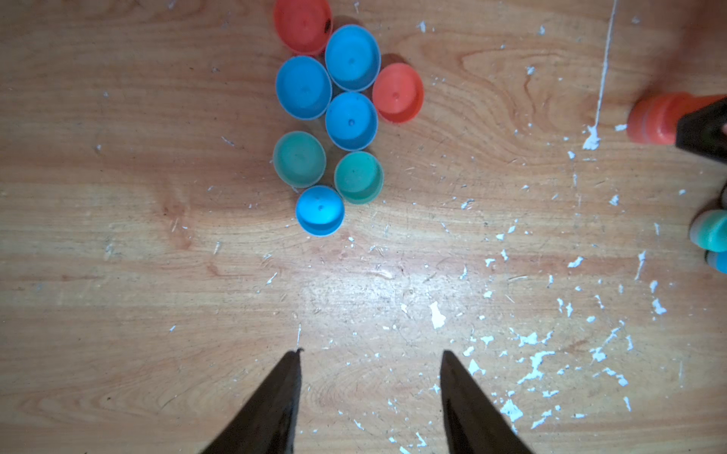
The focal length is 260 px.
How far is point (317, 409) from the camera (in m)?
0.182
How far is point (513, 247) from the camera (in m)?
0.167
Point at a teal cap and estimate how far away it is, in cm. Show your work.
Location: (359, 171)
Opposite edges: (334, 177), (384, 177)
Apparent span = 384 − 334 = 50 px
Actual span ≈ 2.7 cm
Distance = focal length × actual span / apparent span = 260 × 2.7 / 50 = 14.0 cm
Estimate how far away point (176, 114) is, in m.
0.126
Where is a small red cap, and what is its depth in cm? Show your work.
Location: (397, 95)
Opposite edges: (375, 106), (421, 79)
Apparent span = √((421 − 375)² + (106 − 79)²) = 53 px
Actual span ≈ 2.6 cm
Distance = focal length × actual span / apparent span = 260 × 2.6 / 53 = 12.8 cm
